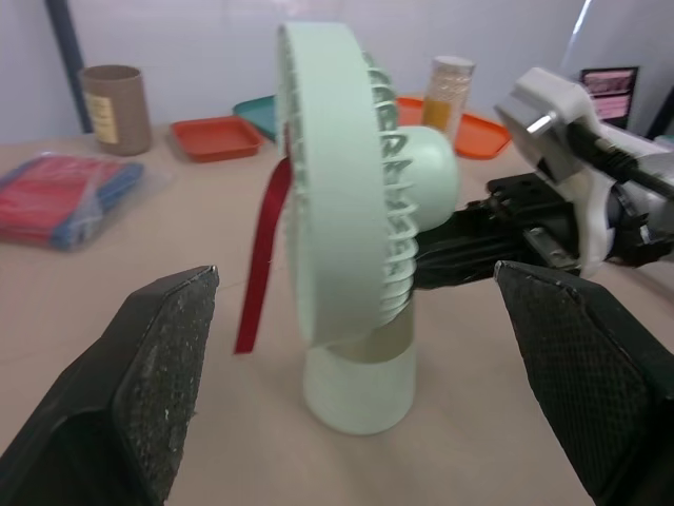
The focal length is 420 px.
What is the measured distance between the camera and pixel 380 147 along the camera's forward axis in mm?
126

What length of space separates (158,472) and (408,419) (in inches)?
9.47

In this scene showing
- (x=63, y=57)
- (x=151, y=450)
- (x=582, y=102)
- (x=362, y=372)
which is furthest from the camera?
(x=63, y=57)

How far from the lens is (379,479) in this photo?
9.67 inches

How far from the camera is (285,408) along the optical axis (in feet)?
0.905

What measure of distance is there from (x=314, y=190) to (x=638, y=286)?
433 millimetres

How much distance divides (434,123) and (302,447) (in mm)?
455

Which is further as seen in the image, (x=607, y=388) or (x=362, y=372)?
(x=362, y=372)

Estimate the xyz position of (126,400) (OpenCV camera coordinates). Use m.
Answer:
(-0.029, 0.020, 0.057)

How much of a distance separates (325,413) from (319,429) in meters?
0.011

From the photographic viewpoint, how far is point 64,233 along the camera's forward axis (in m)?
0.370

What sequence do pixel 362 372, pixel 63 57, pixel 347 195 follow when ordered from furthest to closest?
pixel 63 57
pixel 362 372
pixel 347 195

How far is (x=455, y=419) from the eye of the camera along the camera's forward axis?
282mm

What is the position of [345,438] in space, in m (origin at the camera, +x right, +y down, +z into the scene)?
(0.004, 0.119, 0.265)

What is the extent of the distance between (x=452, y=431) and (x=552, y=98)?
0.693ft

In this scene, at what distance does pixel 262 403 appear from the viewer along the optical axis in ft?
0.909

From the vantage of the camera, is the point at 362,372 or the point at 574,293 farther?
the point at 362,372

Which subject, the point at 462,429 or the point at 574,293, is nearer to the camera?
the point at 574,293

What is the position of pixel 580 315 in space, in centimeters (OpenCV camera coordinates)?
(4.1, 1.1, 7.0)

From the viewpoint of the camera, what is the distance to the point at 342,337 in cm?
15.2

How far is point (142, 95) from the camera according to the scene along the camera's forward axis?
0.511 meters

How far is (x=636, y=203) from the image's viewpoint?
0.202 meters
